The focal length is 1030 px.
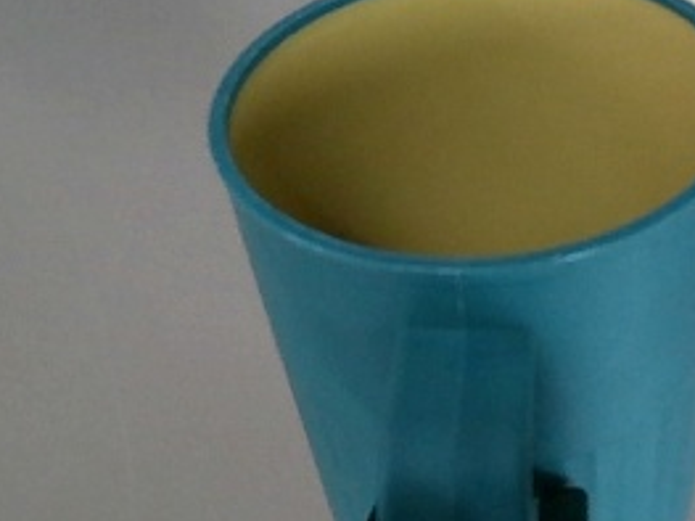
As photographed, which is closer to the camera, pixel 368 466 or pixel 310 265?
pixel 310 265

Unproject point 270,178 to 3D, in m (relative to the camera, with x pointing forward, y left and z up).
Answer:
(0.164, 0.011, 0.013)

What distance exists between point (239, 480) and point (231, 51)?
0.206 meters

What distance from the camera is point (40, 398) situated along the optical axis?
0.511 m

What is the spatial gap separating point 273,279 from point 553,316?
40mm

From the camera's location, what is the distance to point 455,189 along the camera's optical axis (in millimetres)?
189

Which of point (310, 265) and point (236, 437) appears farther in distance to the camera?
point (236, 437)

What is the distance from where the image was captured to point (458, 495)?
11.7 cm

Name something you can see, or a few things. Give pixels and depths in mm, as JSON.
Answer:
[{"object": "cup", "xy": [482, 268], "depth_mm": 123}]

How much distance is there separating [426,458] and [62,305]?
0.406 metres

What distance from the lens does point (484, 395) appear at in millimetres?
121

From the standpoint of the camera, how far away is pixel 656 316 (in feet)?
0.439

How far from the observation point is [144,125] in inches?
19.04

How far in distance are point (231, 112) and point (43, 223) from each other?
1.173 feet

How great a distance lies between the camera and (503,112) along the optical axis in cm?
17.9

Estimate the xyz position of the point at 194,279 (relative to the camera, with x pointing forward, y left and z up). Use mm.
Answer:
(500, 69, -8)

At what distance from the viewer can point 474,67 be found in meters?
0.176

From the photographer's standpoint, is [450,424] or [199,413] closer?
[450,424]
